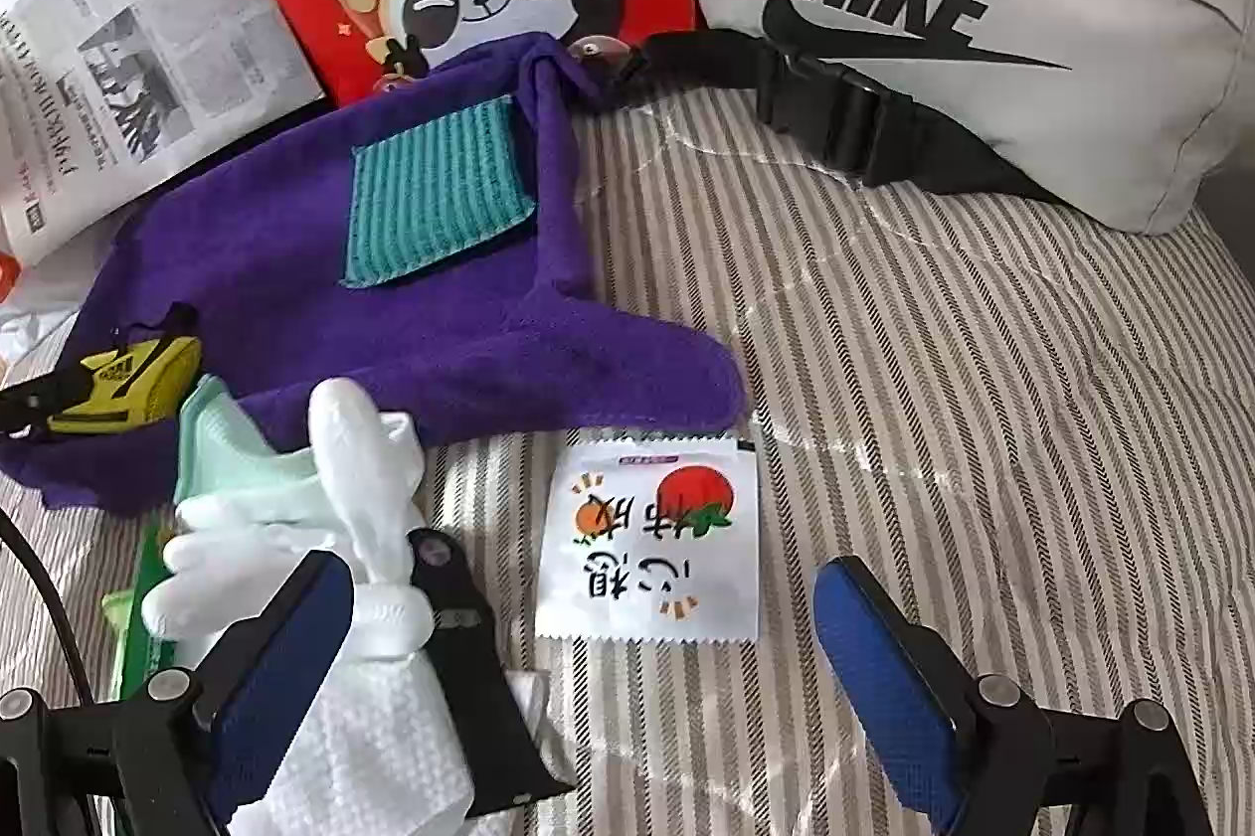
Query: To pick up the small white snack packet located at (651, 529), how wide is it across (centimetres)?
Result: Close to 6.5 centimetres.
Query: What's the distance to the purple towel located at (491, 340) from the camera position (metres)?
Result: Looks like 0.186 metres.
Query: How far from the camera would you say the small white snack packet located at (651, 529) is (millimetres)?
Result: Around 176 millimetres.
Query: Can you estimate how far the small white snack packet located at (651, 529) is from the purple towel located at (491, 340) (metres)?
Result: I get 0.075 metres.
